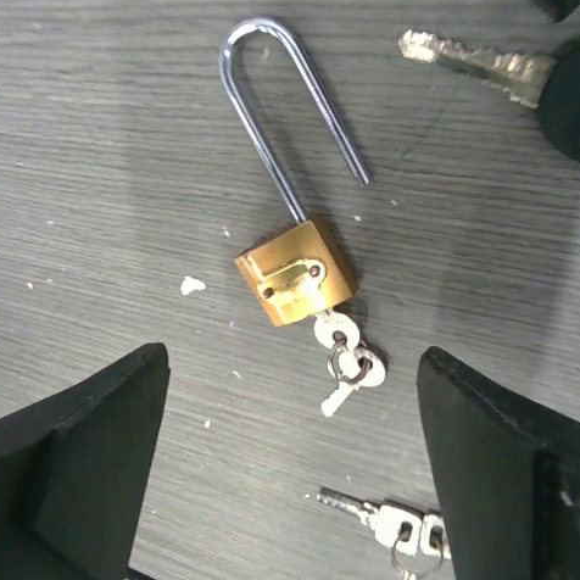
Query: Which way along the left-right axis of the frame is the hand from the small silver key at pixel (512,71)?
Result: left
Query: The small silver key stays put; if you carried the brass padlock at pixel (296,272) there, would you move it right or left across the image?
Result: right
Query: On the screen, to get to the brass padlock, which vertical direction does the small silver key need to take?
Result: down
